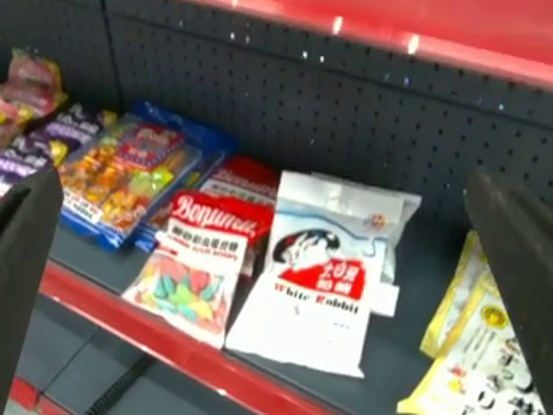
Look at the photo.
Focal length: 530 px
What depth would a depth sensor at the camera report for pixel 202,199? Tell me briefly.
64.0 cm, roughly.
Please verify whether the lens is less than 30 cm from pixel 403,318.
No
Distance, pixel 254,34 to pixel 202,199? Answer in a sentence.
I get 21.0 cm.
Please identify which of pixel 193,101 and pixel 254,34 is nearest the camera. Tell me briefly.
Pixel 254,34, I think.
